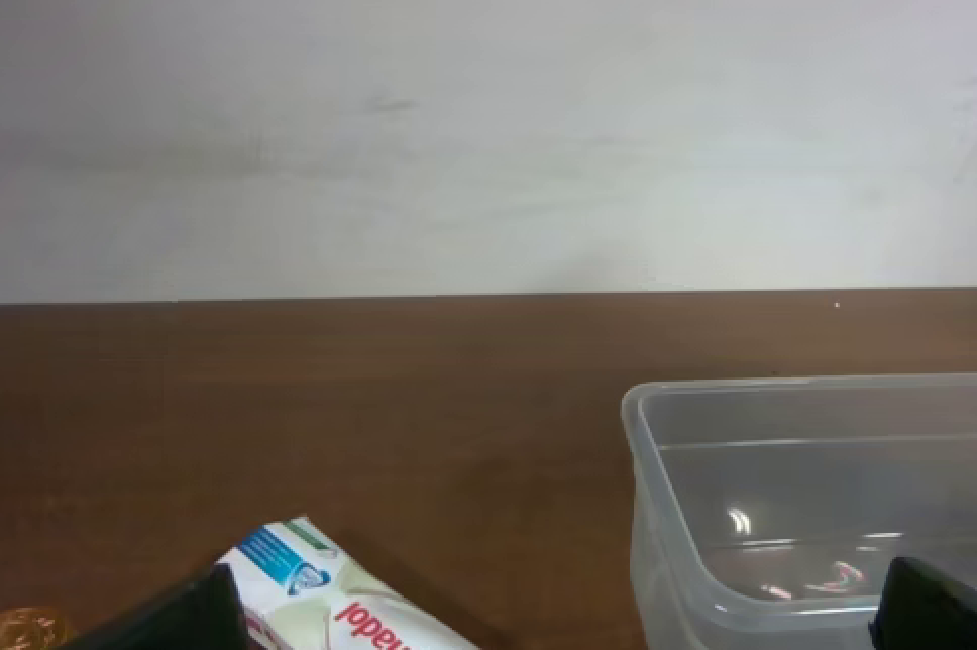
left-right and up-down from the gripper axis to the gold-lidded balm jar ... left: 19.0 centimeters and down: 10.9 centimeters
TCP to the gold-lidded balm jar along tool axis ... 8.7 centimeters
lateral gap from the gripper to the container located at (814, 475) ... right: 12.4 centimeters
